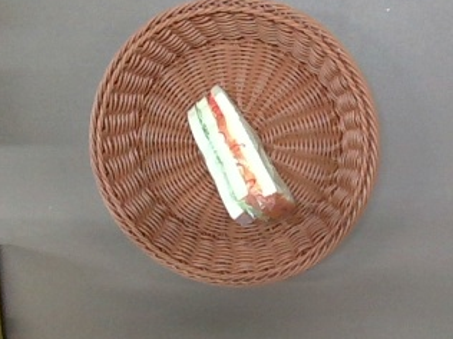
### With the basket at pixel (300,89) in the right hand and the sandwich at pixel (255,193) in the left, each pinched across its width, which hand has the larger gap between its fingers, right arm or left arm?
Right arm.

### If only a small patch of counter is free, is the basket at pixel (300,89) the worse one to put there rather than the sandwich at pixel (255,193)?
Yes.

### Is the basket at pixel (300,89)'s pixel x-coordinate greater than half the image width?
Yes.

